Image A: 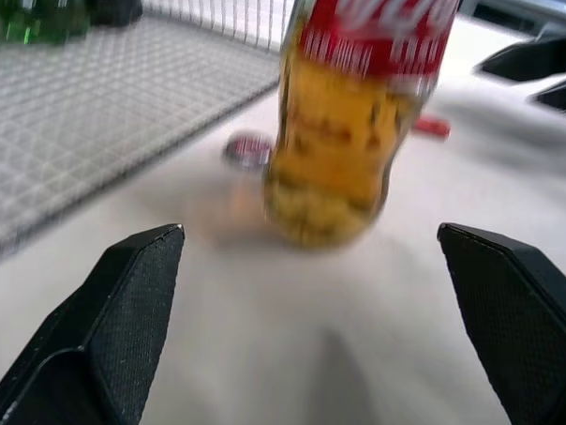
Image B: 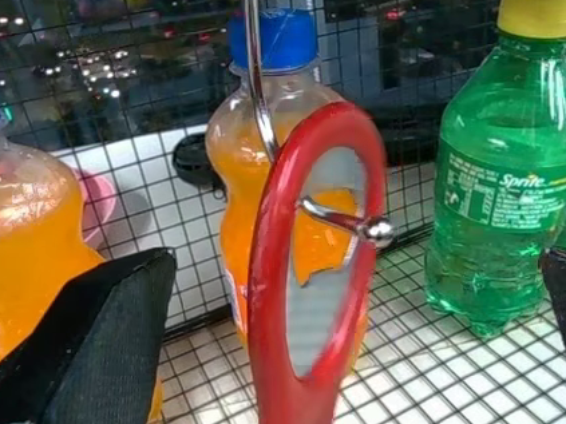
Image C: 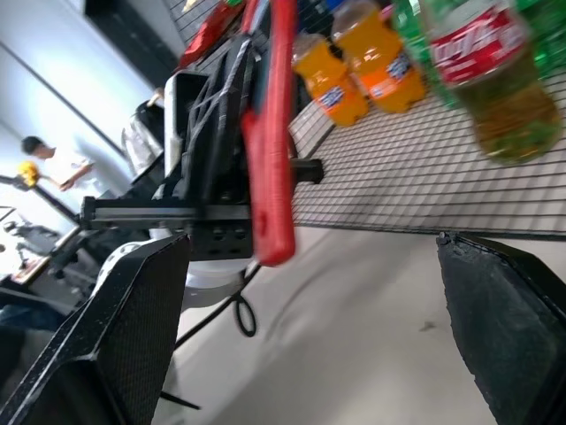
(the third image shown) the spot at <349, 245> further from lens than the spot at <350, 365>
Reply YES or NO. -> YES
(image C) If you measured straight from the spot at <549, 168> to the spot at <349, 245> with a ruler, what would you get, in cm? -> About 15.5 centimetres
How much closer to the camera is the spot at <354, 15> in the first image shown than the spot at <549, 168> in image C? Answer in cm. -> 12.0 centimetres
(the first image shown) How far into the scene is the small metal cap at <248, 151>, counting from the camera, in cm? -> About 20.2 centimetres
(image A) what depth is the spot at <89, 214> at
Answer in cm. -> About 15.1 centimetres
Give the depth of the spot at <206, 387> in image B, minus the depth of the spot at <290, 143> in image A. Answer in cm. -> 11.9 centimetres
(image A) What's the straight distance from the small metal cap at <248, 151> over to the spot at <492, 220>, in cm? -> About 13.4 centimetres
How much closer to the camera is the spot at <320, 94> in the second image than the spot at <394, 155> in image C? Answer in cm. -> 17.1 centimetres
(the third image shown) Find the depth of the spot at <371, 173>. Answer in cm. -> About 37.7 centimetres
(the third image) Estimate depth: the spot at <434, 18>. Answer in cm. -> About 21.2 centimetres
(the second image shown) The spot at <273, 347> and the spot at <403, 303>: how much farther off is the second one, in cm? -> About 21.8 centimetres
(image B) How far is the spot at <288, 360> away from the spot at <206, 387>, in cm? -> About 19.6 centimetres
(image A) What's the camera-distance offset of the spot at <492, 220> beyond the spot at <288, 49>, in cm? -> About 5.9 centimetres
